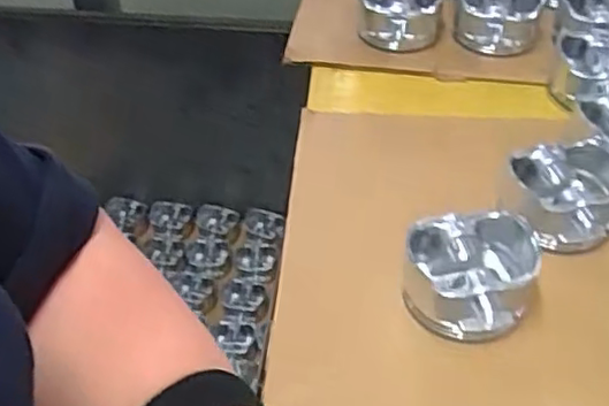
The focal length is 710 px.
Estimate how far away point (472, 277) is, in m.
0.42
